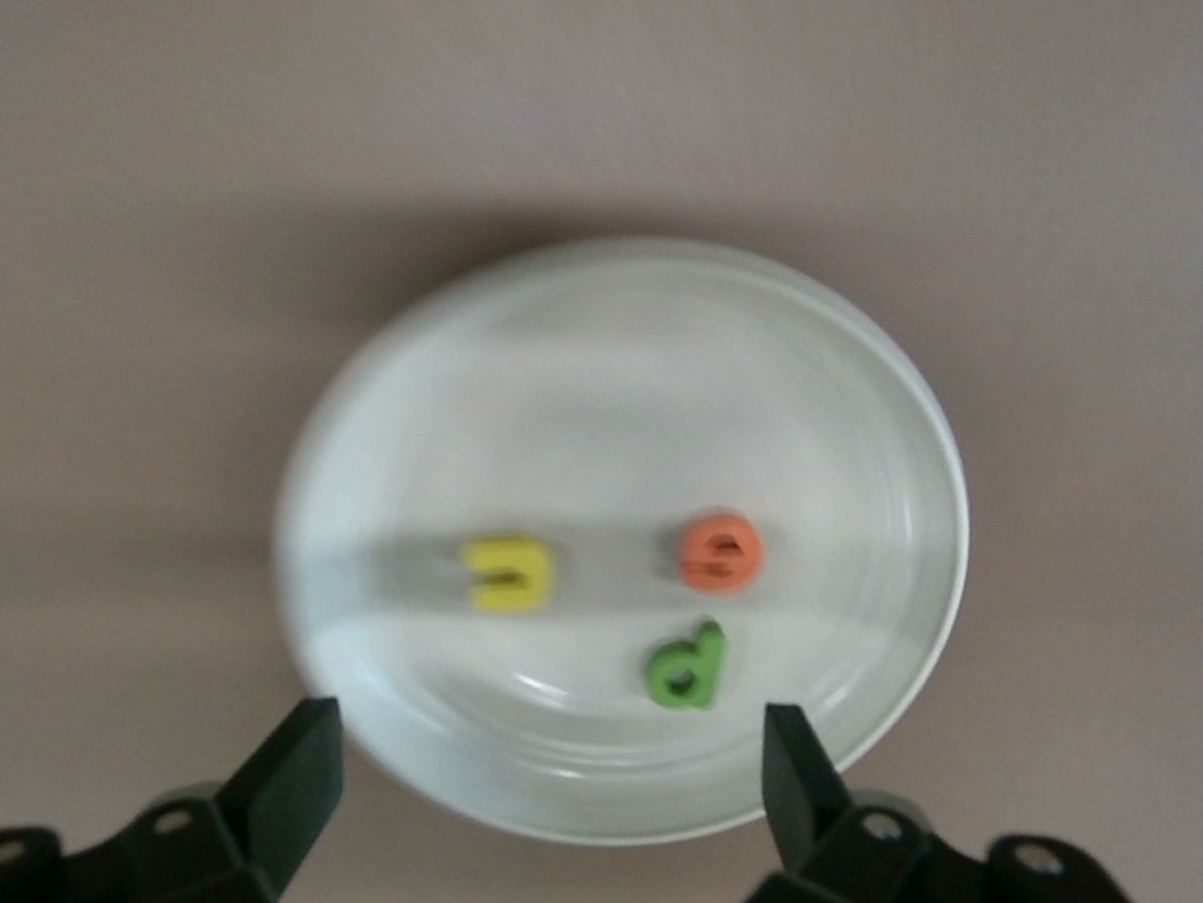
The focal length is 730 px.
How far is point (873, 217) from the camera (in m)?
0.202
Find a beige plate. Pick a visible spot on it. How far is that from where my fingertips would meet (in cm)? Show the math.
Where the fingertips would meet: at (558, 719), depth ~ 16.4 cm
Beige plate: at (846, 396), depth ~ 21.2 cm
Ahead = object depth - fingertip depth = 21.2 - 16.4 = 4.8 cm
Right of the fingertips ~ 8.1 cm
Down from the fingertips ~ -7.7 cm
Total distance = sqrt(ahead**2 + right**2 + down**2) = sqrt(4.8**2 + 8.1**2 + (-7.7)**2) = 12.2 cm
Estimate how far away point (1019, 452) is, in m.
0.229
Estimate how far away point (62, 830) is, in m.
0.269
